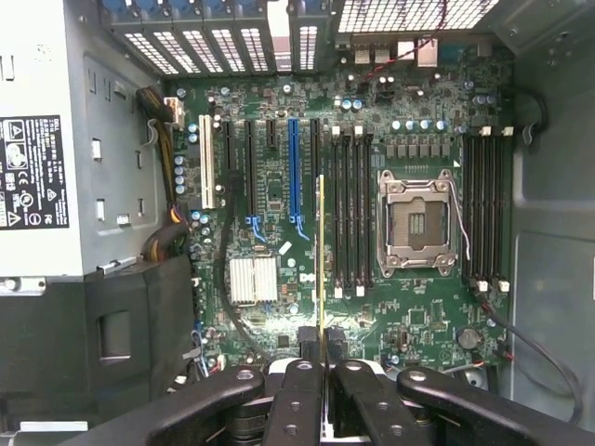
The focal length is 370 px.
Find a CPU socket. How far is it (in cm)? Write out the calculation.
Location: (416, 214)
Opposite edges: (416, 180), (416, 267)
Size in the image = 267 − 180 = 87 px
Physical size ≈ 8.2 cm
Depth = focal length × physical size / size in the image = 370 × 8.2 / 87 = 34.9 cm
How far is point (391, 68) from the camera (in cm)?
33.7
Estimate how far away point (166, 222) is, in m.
0.347
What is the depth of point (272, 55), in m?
0.299
